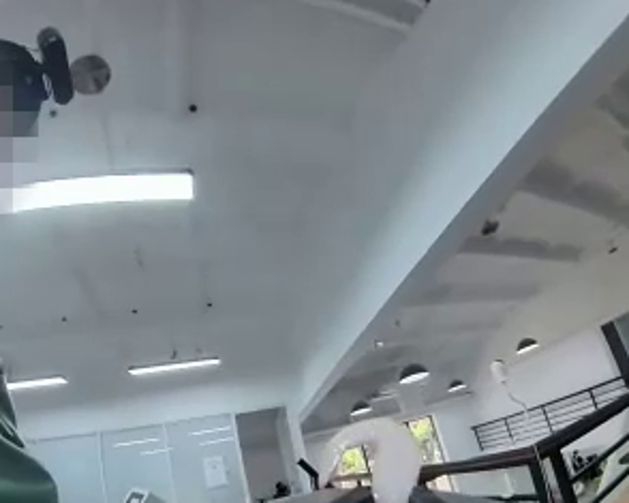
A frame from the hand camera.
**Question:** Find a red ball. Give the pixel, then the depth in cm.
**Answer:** I can't answer that: there isn't a red ball in the photo.

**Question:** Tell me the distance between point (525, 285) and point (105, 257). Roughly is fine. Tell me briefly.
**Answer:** Best guess: 759 centimeters.

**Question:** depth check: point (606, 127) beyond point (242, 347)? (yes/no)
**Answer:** no

